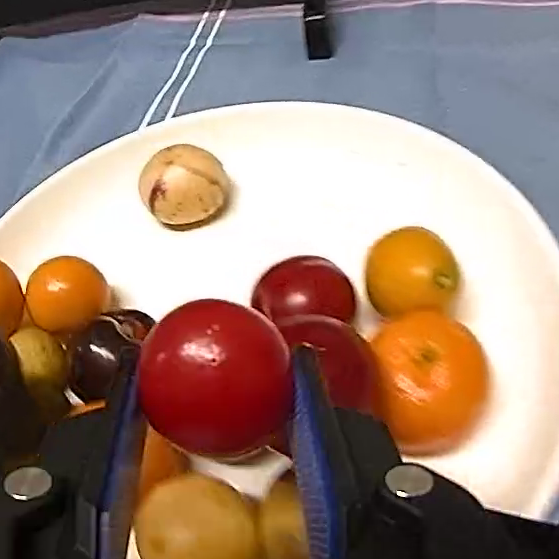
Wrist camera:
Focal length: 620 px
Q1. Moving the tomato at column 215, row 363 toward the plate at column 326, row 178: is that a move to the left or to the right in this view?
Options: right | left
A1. right

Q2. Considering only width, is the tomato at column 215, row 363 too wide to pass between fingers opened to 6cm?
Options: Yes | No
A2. No

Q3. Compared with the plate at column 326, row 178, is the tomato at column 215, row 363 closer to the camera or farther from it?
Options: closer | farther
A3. closer

